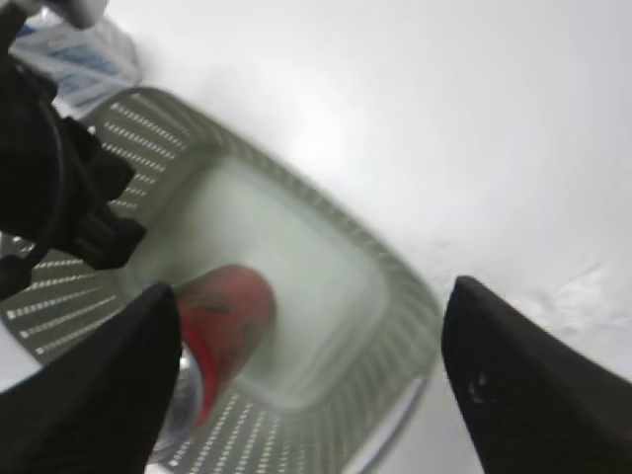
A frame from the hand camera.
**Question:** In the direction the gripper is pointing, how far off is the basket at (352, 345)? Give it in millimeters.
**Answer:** 206

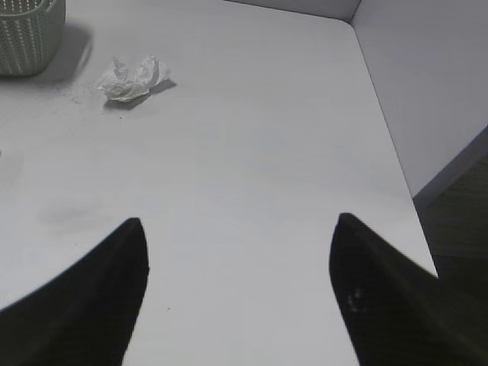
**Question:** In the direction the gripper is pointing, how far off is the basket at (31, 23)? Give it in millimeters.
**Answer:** 342

